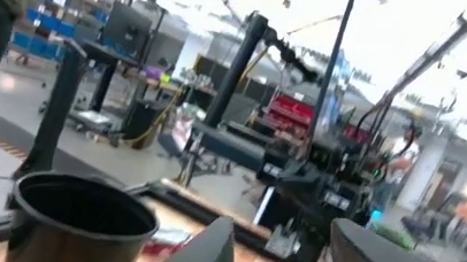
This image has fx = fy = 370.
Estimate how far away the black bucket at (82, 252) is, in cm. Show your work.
Real size ≈ 11.4 cm
Edges: (11, 238), (139, 252)
Apparent size = √((139 - 11)² + (252 - 238)²) = 129 px
Distance from the camera = focal length · real size / apparent size = 370 · 11.4 / 129 = 32.7 cm
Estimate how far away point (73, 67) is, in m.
2.480
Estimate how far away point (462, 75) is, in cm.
419.5
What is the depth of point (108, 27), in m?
4.183
